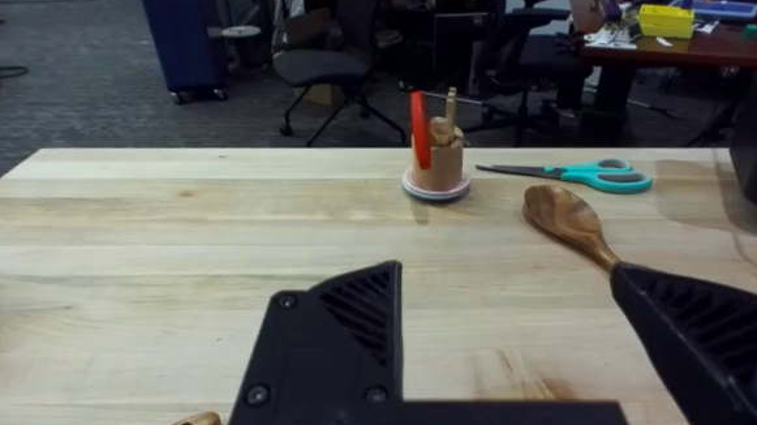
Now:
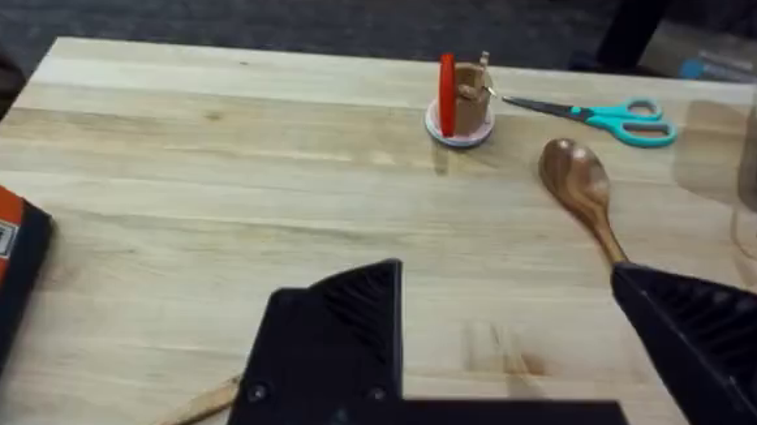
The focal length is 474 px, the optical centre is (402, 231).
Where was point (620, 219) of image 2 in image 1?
[620, 248]
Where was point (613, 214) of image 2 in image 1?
[610, 243]
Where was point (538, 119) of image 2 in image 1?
[514, 179]
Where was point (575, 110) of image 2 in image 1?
[548, 169]
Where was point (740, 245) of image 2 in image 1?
[753, 262]
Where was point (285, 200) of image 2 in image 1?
[255, 252]
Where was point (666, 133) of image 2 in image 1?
[641, 179]
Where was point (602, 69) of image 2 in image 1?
hidden
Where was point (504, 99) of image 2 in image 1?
[477, 167]
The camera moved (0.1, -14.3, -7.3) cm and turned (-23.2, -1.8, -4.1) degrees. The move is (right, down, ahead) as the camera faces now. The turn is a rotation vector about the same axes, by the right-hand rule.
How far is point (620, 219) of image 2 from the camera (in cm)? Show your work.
In image 1: (620, 248)
Lens distortion: small
Without the rotation = (620, 248) rotated by (23.2, 1.8, 4.1) degrees = (659, 65)
Disparity in y = 65 − 219 = -154 px
Pixels from centre = 65 − 231 = -166 px
Depth = (focal length × move down − pixels from centre × move ahead) ÷ disparity = (474 × (-14.3) − (-166) × (-7.3)) ÷ (-154) = (-6778.2 − 1211.8) ÷ (-154) = -7990 ÷ (-154) = 51.9 cm
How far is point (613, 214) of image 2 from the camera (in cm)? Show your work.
In image 1: (610, 243)
Lens distortion: small
Without the rotation = (610, 243) rotated by (23.2, 1.8, 4.1) degrees = (649, 58)
Disparity in y = 58 − 214 = -156 px
Pixels from centre = 58 − 231 = -173 px
Depth = (focal length × move down − pixels from centre × move ahead) ÷ disparity = (474 × (-14.3) − (-173) × (-7.3)) ÷ (-156) = (-6778.2 − 1262.9) ÷ (-156) = -8041.1 ÷ (-156) = 51.5 cm
